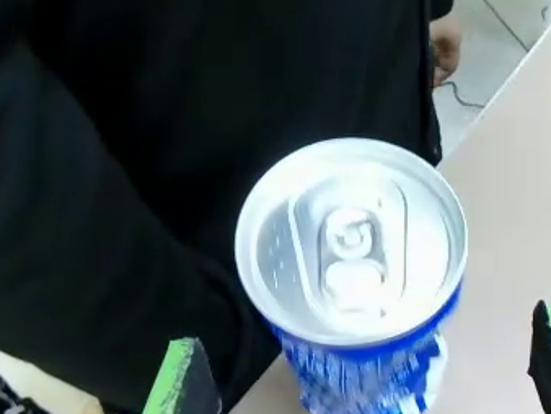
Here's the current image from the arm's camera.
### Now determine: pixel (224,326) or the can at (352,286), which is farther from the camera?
pixel (224,326)

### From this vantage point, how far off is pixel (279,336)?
0.125 m

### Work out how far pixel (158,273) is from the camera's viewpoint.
0.230 m

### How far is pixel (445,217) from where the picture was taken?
0.126 m

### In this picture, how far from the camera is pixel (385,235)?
0.127 m

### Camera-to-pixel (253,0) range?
0.222 m

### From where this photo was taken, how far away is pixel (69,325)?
0.209 m

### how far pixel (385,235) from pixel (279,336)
0.032 m

